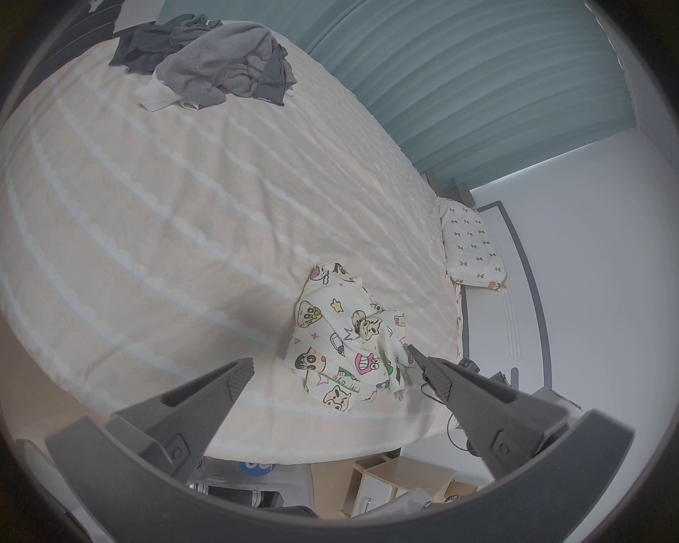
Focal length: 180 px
> From the camera, how far is the point at [204, 320]? Roughly is fine. Spell it out.
seven inches
> what is distance of the point at [364, 171] to the camera
Roughly is fine. Spell it out.
twenty-one inches
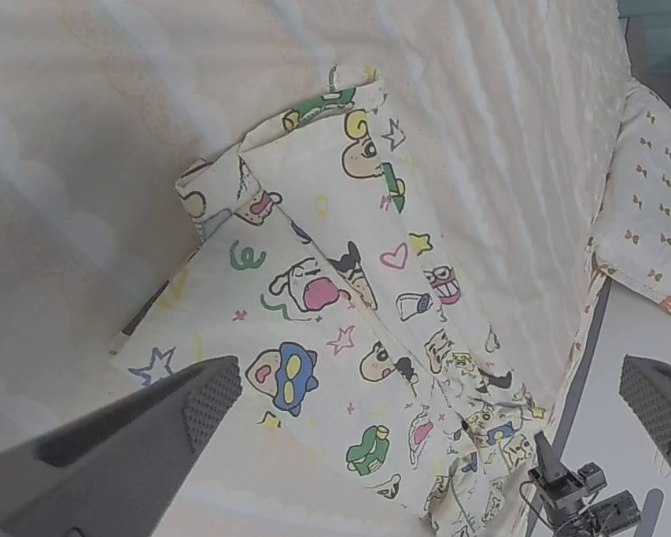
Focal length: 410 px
> From the camera, how far is the point at [403, 43]? Roughly is fine. Spell it out.
ten inches
> what is distance of the point at [389, 460] to the camera
Roughly is fine. Spell it out.
fourteen inches
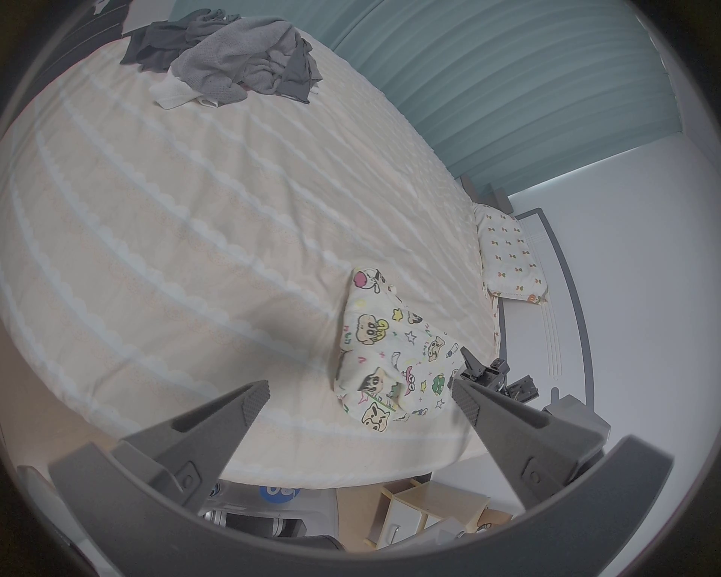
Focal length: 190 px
> From the camera, how far is the point at [455, 269]? Roughly is fine. Spell it out.
twenty-five inches
> what is distance of the point at [295, 113] to the camera
Roughly is fine. Spell it out.
thirteen inches
